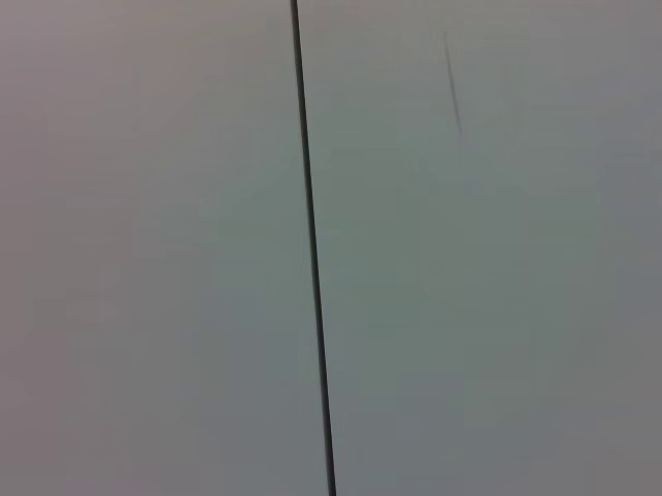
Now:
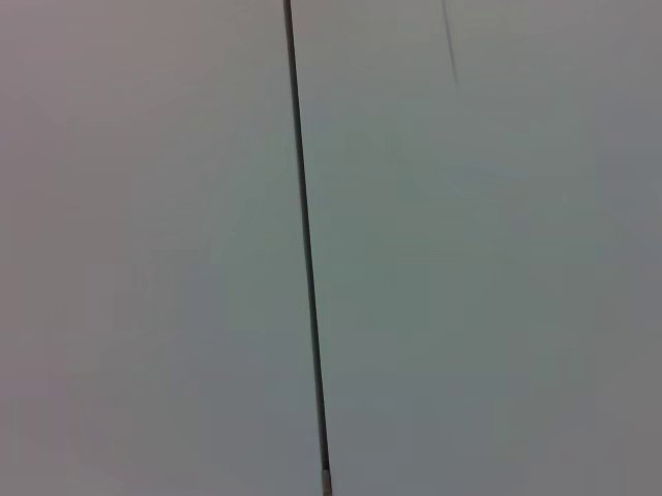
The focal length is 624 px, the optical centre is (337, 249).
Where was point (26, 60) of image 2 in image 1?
[45, 101]
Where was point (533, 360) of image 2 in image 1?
[536, 395]
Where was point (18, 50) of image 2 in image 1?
[37, 91]
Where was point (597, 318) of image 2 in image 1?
[598, 355]
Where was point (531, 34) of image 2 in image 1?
[531, 81]
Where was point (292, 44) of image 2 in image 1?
[302, 89]
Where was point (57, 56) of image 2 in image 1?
[76, 98]
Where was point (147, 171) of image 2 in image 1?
[161, 208]
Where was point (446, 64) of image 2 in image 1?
[450, 109]
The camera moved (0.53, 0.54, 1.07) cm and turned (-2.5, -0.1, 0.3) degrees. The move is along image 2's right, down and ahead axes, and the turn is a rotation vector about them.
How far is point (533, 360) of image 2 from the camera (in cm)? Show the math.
In image 1: (536, 395)
Lens distortion: small
Corrected for the turn = (536, 395) rotated by (2.5, 0.1, -0.3) degrees = (536, 366)
Shift in y = 366 - 360 = 6 px, too small to triangulate
Depth ~ 32.8 cm
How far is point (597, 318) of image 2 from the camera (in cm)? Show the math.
In image 1: (598, 355)
Lens distortion: small
Corrected for the turn = (598, 355) rotated by (2.5, 0.1, -0.3) degrees = (598, 326)
Shift in y = 326 - 318 = 8 px, too small to triangulate
Depth ~ 32.9 cm
